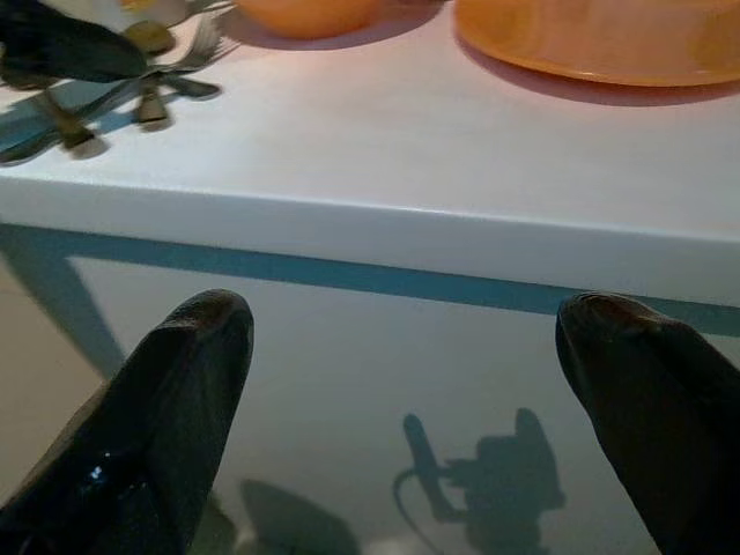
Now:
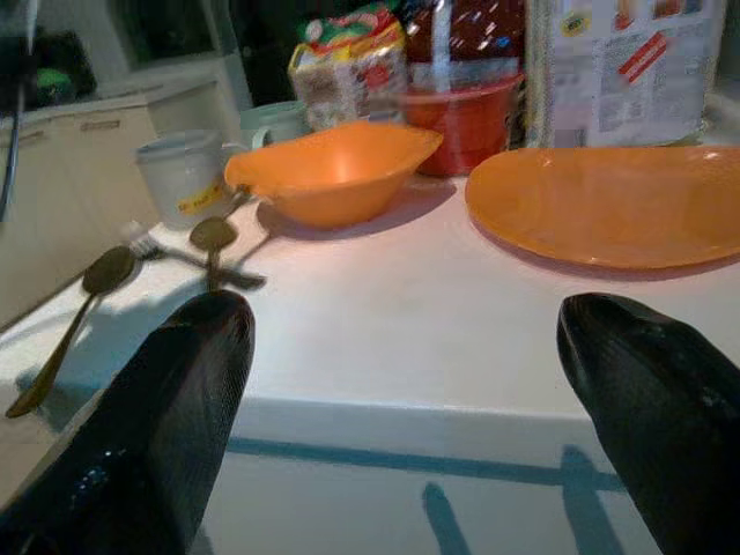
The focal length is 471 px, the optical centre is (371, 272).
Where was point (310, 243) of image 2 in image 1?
[278, 52]
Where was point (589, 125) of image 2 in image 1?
out of view
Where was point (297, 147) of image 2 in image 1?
out of view
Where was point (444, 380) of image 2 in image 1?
[417, 183]
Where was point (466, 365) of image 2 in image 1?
[441, 171]
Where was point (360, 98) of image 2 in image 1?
out of view
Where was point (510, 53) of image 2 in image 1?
out of view
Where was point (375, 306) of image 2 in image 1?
[347, 114]
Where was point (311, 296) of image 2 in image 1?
[277, 103]
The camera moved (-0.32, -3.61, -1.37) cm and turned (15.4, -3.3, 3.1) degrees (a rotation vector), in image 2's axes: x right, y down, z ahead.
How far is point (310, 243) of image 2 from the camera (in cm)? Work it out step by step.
Match in image 1: (278, 52)
Lens distortion: small
Without the rotation = (278, 52) rotated by (-15.4, 3.3, -3.1) degrees = (305, 197)
Shift in y = 197 - 243 = -46 px
Pixels from centre = 197 - 272 = -75 px
Depth = (focal length · move down - pixels from centre · move ahead) / shift = (471 · (-3.61) - (-75) · (-1.37)) / (-46) = (-1700.31 - 102.75) / (-46) = -1803.06 / (-46) = 39.2 cm
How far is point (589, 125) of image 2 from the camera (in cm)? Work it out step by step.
Match in image 1: out of view, so can't triangulate
Depth by eye ≈ 43.2 cm
